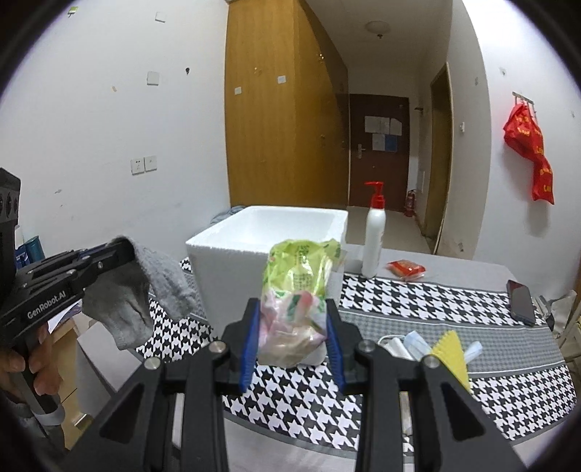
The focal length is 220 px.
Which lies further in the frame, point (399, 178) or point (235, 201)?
point (399, 178)

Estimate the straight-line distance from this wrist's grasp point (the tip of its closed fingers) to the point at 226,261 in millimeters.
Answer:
125

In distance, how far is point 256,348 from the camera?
0.095 metres

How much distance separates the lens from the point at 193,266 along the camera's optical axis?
252mm

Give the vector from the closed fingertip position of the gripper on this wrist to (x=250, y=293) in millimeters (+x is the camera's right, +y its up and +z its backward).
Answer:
(-46, -15, -109)

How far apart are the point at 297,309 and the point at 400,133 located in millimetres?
3979

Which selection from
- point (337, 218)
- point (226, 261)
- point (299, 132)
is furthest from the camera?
point (299, 132)

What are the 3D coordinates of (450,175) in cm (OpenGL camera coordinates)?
(147.4, 66.2, -159.3)

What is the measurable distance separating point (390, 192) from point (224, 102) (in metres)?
3.119

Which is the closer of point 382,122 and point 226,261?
point 226,261

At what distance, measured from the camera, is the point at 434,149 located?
209.6 centimetres

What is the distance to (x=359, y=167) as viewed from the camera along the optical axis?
11.795 feet

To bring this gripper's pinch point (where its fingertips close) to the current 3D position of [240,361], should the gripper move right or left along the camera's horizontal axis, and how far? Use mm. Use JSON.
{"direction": "left", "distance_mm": 20}

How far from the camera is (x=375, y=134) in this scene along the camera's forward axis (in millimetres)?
3232

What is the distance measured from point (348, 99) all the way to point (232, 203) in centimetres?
292.6

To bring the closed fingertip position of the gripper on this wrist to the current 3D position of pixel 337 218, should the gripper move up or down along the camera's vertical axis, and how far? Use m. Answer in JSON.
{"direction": "up", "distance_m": 0.076}

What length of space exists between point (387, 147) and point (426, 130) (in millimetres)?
889

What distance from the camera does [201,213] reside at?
1.480 metres

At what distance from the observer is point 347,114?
3.068m

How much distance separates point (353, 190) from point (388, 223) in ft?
3.517

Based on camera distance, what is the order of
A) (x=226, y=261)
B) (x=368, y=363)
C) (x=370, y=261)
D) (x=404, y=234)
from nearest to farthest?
(x=368, y=363), (x=226, y=261), (x=370, y=261), (x=404, y=234)

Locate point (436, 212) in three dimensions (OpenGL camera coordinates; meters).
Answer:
(1.838, 0.436, -2.354)

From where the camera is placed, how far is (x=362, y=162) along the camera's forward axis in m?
3.533

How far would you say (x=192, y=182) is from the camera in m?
1.337

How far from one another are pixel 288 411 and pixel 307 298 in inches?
7.50

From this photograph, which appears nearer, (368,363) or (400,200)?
(368,363)

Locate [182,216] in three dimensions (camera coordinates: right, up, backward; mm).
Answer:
(-703, 197, -1308)
